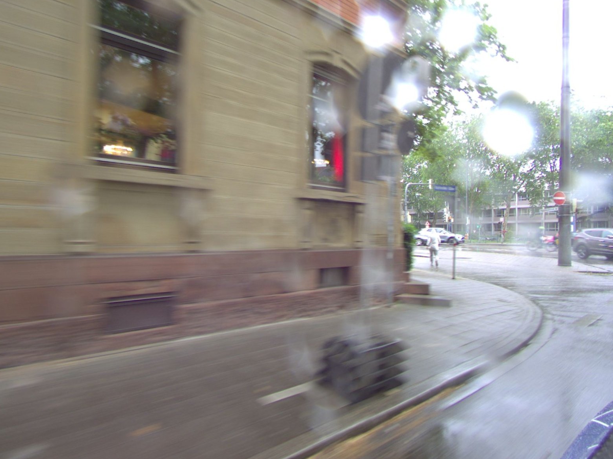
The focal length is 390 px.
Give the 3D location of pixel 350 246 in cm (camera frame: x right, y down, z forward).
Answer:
(72, 28, 656)

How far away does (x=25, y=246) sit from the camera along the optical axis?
11.7ft

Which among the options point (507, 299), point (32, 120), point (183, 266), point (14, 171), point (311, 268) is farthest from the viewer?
point (32, 120)

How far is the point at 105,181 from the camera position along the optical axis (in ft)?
13.2

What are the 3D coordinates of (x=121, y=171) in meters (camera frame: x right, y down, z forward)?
(-1.94, -0.59, 4.02)

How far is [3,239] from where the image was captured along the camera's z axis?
3448mm

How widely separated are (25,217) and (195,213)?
1.72 m

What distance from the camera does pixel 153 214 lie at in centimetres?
440

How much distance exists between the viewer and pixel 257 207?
211 inches

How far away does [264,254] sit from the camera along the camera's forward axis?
5334 millimetres

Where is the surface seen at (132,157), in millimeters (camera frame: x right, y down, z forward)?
(-2006, -804, 4419)

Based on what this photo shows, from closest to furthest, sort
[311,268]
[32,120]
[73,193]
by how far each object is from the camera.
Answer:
[73,193] → [311,268] → [32,120]

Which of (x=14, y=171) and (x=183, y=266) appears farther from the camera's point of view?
(x=183, y=266)

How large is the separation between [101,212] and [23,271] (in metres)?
0.87

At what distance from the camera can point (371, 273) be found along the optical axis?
22.5ft

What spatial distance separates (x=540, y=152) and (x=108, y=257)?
59111 mm

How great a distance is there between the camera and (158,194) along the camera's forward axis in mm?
4450

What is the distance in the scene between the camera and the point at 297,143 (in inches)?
395

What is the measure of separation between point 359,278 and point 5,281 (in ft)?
16.0

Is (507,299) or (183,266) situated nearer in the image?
(183,266)

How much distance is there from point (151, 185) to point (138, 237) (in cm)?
60

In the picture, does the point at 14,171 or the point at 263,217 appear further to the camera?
the point at 263,217

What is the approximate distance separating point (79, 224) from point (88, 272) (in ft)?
1.56
